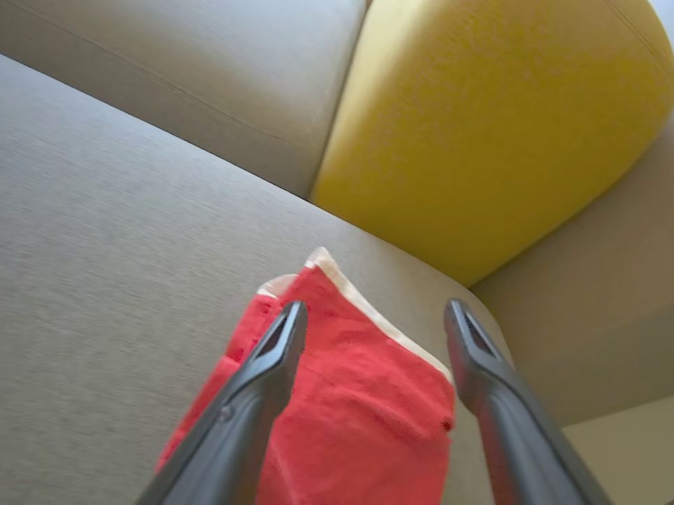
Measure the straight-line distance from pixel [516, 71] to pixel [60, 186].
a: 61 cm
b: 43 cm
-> b
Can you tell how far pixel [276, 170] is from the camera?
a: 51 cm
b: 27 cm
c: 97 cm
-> a
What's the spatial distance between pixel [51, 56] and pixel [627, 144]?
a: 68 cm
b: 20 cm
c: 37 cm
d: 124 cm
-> a
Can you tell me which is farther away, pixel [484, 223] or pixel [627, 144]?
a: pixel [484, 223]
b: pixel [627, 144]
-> a
